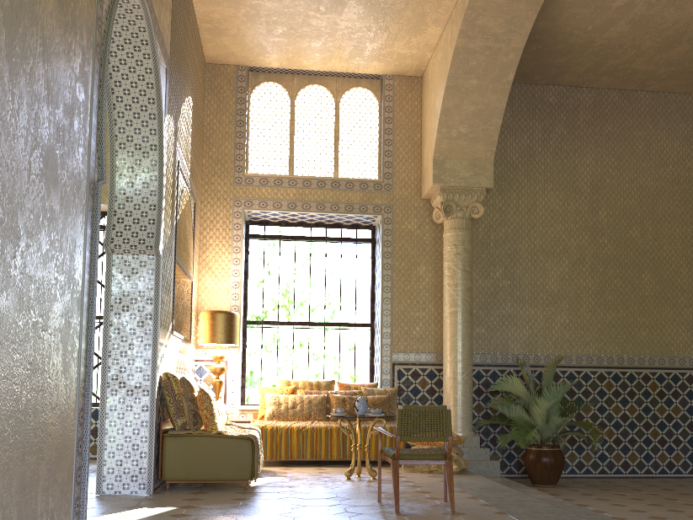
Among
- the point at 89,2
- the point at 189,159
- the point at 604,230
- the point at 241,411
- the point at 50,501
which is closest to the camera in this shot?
the point at 50,501

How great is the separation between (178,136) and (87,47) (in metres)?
5.54

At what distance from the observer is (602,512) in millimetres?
10567

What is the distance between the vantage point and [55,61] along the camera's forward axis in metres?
5.34

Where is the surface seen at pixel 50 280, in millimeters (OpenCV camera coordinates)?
(-2050, 144, 5232)

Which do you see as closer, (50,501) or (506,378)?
(50,501)

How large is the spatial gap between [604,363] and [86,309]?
12.0 metres

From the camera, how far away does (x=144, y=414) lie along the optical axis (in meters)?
9.54

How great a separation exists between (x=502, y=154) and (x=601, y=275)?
3310 mm

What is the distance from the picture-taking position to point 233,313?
45.4 feet

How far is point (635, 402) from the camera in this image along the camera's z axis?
1531 cm

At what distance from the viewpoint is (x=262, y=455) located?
455 inches

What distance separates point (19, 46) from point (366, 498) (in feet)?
22.0

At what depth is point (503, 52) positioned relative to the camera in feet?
43.5

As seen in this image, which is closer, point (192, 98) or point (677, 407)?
point (192, 98)

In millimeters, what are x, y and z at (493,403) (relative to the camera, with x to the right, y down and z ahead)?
(3002, 2928, 15020)

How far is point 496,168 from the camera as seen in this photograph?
15901mm

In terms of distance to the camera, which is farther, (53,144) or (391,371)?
(391,371)

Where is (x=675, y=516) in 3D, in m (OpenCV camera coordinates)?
(4.72, 3.66, 10.32)

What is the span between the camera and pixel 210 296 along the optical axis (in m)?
14.9

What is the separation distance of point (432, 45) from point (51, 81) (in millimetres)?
10515

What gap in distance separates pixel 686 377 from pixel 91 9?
13828 millimetres

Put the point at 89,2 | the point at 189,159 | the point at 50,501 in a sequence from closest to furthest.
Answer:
the point at 50,501 → the point at 89,2 → the point at 189,159
